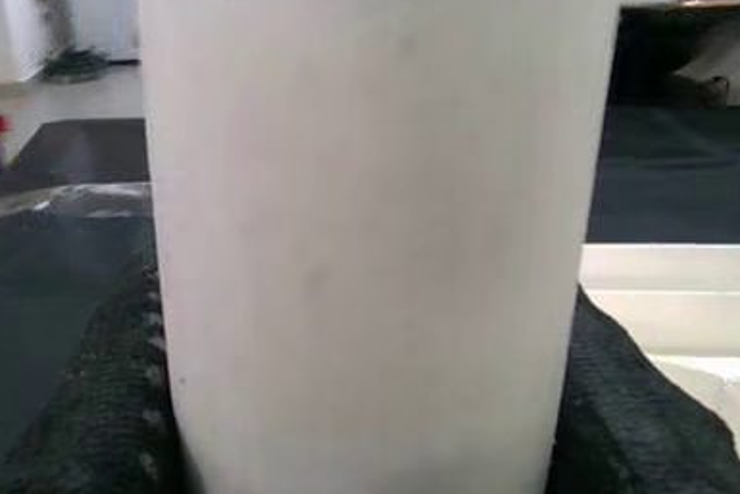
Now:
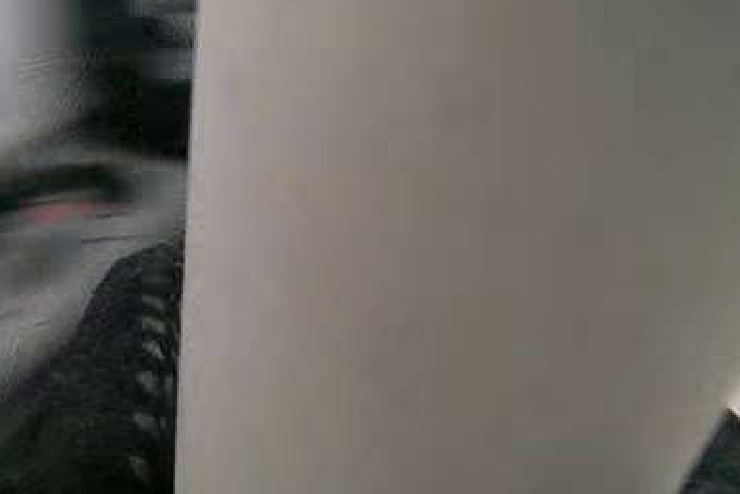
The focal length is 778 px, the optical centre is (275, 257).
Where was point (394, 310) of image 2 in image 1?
out of view
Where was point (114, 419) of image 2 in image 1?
on the gripper
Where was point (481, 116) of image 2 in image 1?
out of view
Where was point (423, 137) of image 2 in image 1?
out of view
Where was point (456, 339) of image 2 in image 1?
out of view
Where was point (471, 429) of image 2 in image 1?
out of view
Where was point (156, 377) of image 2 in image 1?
on the gripper
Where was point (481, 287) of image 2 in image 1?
out of view
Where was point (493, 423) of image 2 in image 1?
out of view
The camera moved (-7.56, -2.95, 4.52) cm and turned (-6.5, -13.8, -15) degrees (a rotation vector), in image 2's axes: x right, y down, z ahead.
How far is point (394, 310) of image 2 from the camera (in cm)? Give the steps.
Match in image 1: out of view, so can't triangulate
Depth ≈ 6.0 cm
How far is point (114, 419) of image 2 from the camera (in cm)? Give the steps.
Match in image 1: it moves with the camera, so can't triangulate
Depth ≈ 6.5 cm
